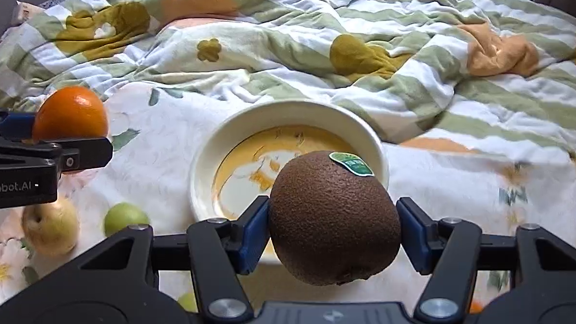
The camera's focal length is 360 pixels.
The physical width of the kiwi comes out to 44 millimetres.
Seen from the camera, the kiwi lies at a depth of 111 millimetres.
